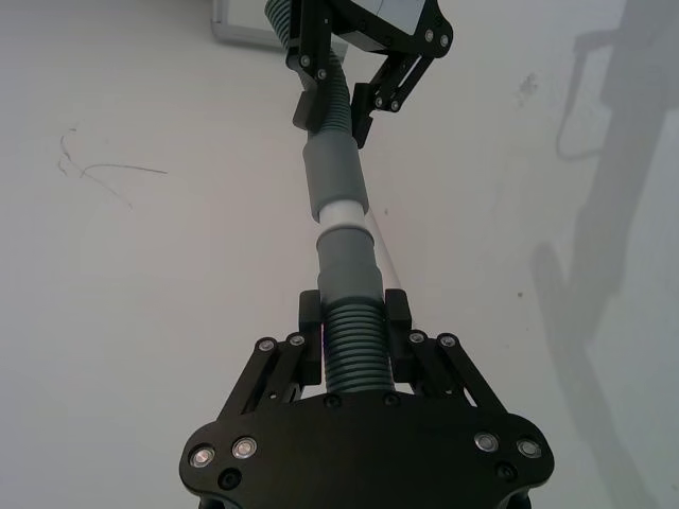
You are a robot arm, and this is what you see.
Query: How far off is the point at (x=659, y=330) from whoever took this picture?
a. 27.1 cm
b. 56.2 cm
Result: a
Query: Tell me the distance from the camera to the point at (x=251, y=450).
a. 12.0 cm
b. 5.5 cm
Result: a
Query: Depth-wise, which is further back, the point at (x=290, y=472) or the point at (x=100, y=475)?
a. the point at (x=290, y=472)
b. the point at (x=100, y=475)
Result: b
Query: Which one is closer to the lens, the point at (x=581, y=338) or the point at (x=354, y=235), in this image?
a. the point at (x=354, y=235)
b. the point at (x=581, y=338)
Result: a
